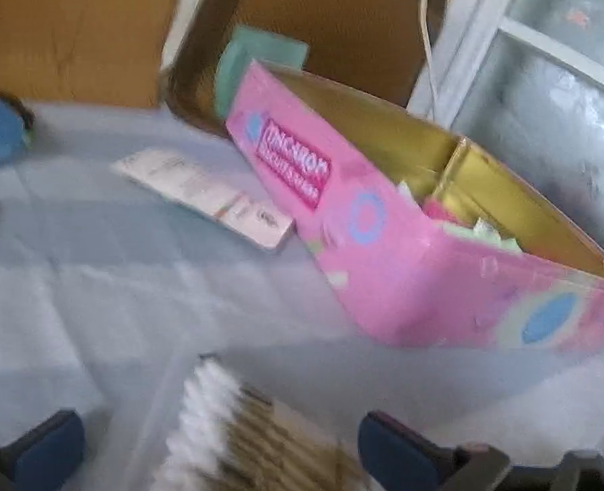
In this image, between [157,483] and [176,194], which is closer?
[157,483]

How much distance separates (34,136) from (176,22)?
235 millimetres

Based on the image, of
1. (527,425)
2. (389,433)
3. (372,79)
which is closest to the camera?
(389,433)

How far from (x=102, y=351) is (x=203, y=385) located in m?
0.04

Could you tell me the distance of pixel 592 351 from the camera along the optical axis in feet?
1.29

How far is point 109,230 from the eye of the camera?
243mm

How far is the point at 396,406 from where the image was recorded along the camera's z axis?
0.22 m

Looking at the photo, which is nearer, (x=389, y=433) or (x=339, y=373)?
(x=389, y=433)

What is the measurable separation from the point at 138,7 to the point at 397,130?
12.12 inches

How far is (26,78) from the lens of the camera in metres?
0.41

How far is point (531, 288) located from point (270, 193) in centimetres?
19.4

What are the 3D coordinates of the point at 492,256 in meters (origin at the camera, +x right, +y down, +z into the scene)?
(0.100, 0.004, 0.249)

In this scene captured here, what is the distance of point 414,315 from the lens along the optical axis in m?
0.25

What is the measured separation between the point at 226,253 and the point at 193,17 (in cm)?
33.1

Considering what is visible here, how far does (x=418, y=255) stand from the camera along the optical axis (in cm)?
23.9

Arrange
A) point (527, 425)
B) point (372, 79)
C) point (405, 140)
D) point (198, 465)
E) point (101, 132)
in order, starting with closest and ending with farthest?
point (198, 465)
point (527, 425)
point (101, 132)
point (405, 140)
point (372, 79)

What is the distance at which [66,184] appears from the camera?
0.27 m

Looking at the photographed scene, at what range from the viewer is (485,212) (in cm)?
56.0

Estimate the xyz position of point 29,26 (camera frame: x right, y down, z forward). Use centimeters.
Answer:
(-24.2, -21.2, 38.6)

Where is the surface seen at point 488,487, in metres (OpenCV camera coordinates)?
(0.035, 0.041, 0.078)

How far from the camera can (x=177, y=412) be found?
0.543ft

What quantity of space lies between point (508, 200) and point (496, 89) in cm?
21.3

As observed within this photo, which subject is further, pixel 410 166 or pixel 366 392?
pixel 410 166
